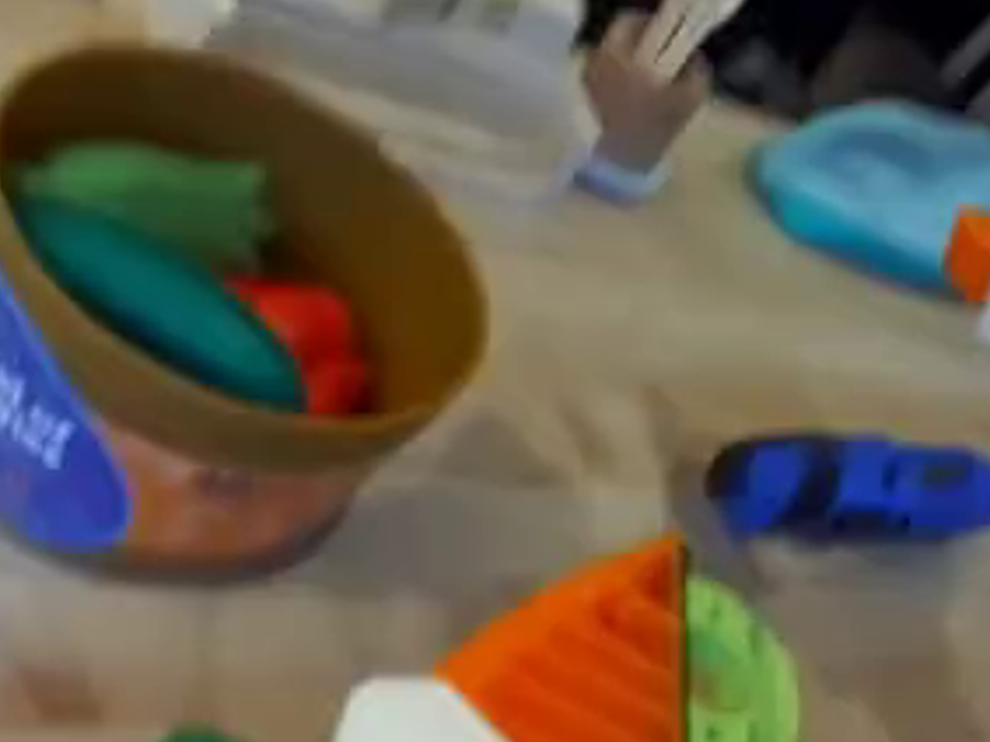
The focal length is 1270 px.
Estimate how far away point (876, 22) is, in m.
2.597
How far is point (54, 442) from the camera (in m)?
0.321
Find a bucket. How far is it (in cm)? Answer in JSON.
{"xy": [138, 470], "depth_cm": 32.2}
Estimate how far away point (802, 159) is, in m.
0.746
